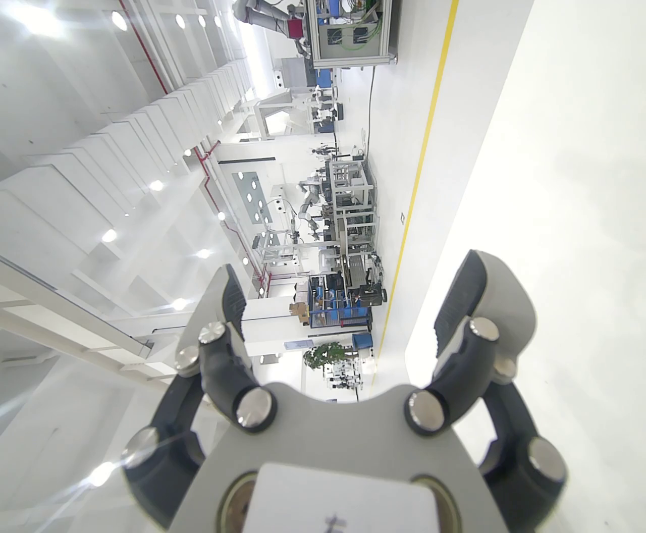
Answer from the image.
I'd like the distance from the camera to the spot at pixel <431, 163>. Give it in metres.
1.952

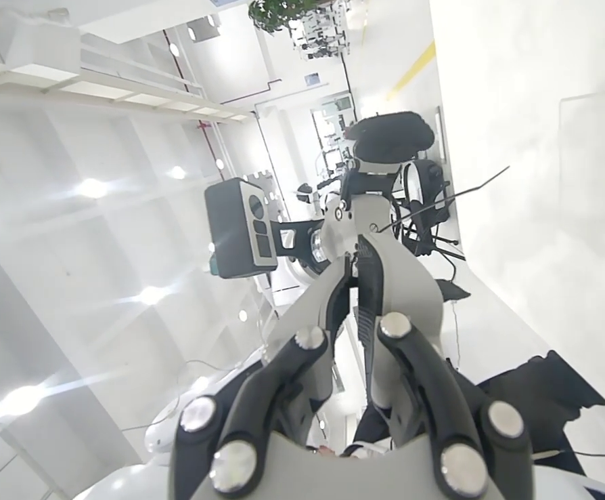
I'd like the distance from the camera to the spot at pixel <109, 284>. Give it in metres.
4.516

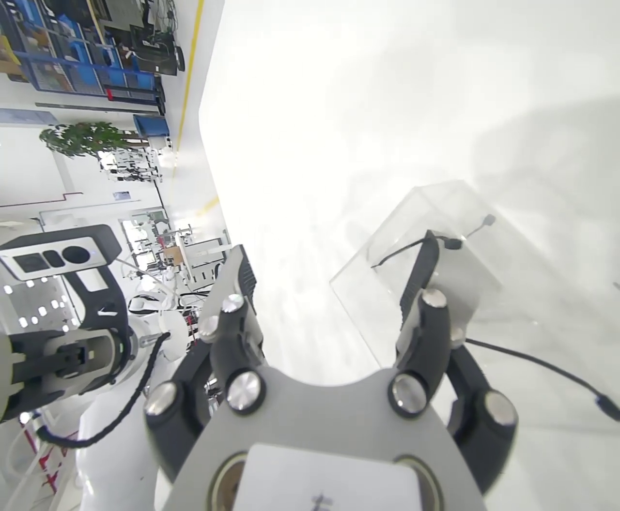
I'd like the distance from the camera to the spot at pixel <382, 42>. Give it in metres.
0.121

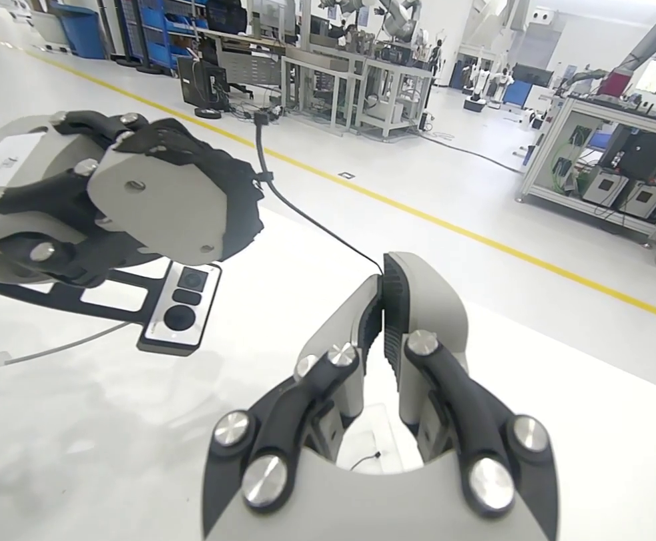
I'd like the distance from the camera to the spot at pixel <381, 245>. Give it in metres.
1.820

